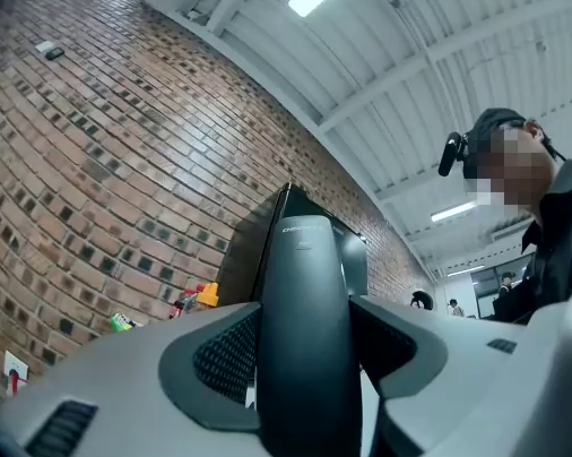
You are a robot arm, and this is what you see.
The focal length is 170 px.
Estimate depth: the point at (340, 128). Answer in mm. About 1770mm
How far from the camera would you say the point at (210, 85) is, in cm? About 82.4cm
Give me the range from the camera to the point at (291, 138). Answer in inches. About 48.6in
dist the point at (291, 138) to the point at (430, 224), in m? About 3.359m
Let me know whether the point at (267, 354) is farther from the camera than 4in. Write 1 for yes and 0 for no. 0
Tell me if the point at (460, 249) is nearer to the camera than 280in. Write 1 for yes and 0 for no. 1
